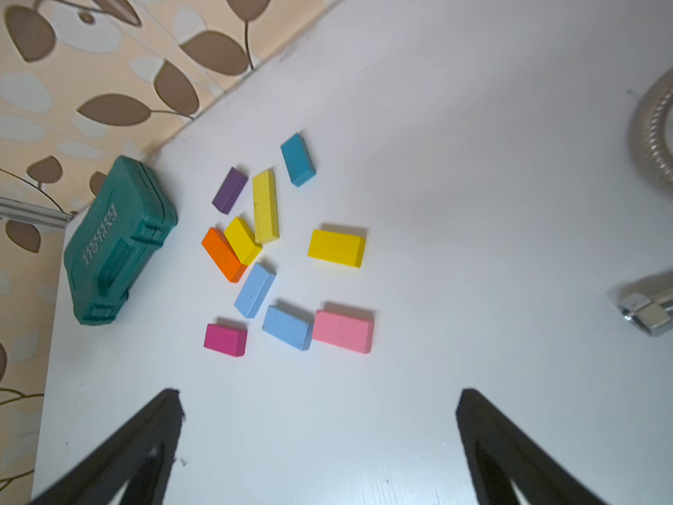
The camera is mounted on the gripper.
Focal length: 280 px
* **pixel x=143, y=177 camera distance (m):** 0.49
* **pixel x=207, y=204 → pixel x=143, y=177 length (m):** 0.16
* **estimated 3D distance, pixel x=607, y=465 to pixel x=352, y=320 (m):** 0.19
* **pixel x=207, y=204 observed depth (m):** 0.44
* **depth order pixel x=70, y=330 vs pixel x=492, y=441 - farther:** pixel x=70, y=330
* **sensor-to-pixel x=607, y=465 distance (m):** 0.20
